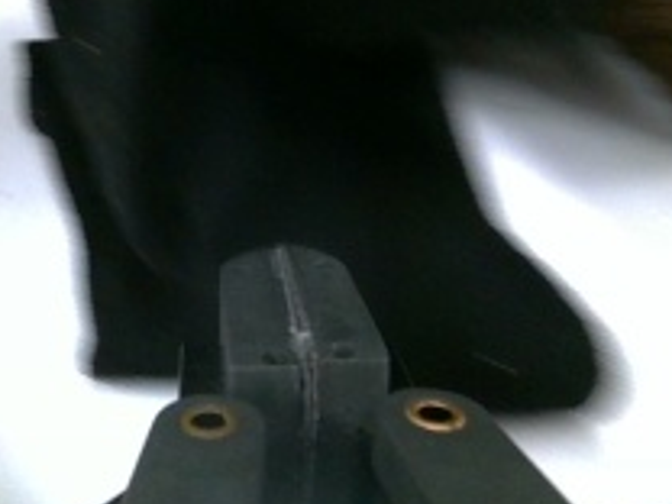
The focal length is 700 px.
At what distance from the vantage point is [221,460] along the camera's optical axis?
0.062 metres

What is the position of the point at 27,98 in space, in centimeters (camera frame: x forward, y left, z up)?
(17.7, 8.2, 4.1)

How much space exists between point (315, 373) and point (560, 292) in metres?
0.074

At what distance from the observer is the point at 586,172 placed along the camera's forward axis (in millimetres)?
152

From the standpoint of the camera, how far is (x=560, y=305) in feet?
0.445

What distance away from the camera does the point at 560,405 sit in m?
0.127

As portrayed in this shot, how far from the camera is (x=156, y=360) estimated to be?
0.131m

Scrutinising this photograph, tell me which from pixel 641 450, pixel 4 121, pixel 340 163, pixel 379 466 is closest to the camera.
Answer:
pixel 379 466

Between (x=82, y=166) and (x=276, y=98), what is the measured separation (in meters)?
0.049

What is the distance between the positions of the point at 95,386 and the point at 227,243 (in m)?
0.039

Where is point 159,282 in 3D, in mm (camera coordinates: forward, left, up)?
(138, 36, -6)

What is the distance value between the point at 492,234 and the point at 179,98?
0.255 feet

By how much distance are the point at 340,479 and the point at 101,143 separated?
109mm

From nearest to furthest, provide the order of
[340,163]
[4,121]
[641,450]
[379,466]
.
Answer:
1. [379,466]
2. [641,450]
3. [340,163]
4. [4,121]

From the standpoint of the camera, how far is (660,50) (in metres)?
0.152

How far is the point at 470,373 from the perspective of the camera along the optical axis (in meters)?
0.110

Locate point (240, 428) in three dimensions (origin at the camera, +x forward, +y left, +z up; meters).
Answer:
(0.067, 0.009, -0.017)

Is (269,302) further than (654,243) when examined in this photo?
No

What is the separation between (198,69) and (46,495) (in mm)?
103

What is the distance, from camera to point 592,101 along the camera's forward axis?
16.1cm

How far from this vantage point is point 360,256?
0.130 m

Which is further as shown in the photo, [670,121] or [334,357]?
[670,121]

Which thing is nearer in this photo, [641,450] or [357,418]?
[357,418]
